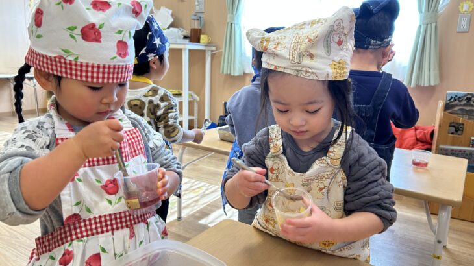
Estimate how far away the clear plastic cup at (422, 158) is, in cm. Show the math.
Edges: (411, 158), (429, 158)
Real size ≈ 9.1 cm
Size in pixels = 429 - 411 = 18 px
Focal length ≈ 350 px
Distance = focal length · real size / size in pixels = 350 · 9.1 / 18 = 176.9 cm
